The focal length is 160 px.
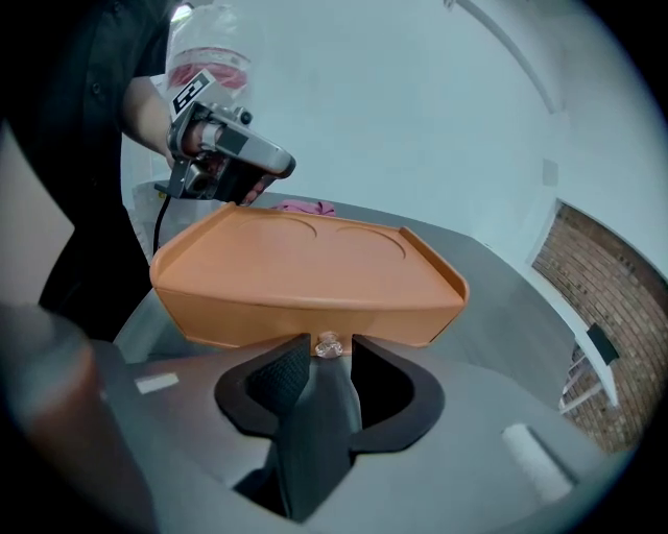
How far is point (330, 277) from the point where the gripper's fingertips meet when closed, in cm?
4.2

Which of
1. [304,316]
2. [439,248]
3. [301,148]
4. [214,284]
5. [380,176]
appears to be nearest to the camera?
[214,284]

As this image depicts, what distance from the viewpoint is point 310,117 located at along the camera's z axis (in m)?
0.452

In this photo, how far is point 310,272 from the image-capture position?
0.381 ft

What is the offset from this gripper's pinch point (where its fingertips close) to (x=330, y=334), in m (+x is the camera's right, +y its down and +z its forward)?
(0.003, 0.002, 0.005)

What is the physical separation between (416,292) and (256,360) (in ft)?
0.377

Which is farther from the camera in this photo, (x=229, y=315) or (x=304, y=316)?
(x=304, y=316)

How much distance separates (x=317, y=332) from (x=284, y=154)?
15.7 cm

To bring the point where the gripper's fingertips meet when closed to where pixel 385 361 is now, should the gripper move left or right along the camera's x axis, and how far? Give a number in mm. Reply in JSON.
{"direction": "right", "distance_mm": 33}

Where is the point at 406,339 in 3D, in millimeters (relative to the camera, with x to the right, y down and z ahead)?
(69, 76, 136)

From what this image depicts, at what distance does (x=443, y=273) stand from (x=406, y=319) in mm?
71

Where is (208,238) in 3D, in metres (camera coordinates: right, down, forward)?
(-0.108, -0.019, 0.112)

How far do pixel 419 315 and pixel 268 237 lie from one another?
0.471 ft

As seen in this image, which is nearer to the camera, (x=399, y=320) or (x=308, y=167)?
(x=399, y=320)

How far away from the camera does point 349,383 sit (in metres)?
0.106

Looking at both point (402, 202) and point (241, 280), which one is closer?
point (241, 280)

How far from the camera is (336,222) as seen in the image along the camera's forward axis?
0.640ft

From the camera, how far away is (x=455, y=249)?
18.73 inches

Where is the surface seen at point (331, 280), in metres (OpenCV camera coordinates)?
(-0.003, 0.013, 0.107)

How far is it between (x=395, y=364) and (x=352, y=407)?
0.063 metres

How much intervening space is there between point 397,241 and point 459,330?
0.155m

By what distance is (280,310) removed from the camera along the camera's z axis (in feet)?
0.338

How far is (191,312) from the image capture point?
0.081m

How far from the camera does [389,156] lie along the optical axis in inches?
21.76

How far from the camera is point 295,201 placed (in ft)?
1.393

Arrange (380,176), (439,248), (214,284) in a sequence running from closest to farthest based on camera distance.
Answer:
(214,284) < (439,248) < (380,176)

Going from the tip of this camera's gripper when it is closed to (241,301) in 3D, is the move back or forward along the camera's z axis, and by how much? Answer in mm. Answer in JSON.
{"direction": "back", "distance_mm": 26}
